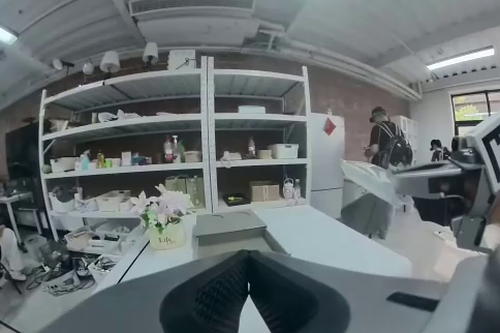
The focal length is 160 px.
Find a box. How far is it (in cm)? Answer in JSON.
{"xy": [262, 190], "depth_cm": 152.7}
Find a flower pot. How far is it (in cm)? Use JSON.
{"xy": [173, 236], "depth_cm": 45.3}
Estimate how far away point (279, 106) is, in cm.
200.8
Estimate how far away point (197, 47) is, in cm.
159.8
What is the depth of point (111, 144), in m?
1.648
